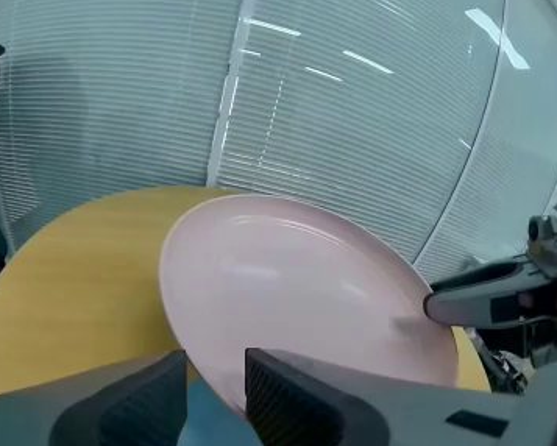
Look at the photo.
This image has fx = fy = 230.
The depth of the surface at (25, 61) is 50.1 cm.
The distance between the lens and the surface at (27, 323) is 16.8 cm.
Compared with the surface at (340, 334), the surface at (292, 58) is farther from the lens by 60.8 cm.
The surface at (281, 325) is at a depth of 15.5 cm.
Seen from the camera, the surface at (345, 231) lies at a depth of 24.2 cm.
The distance from the camera to the surface at (348, 69) is 83.0 cm.
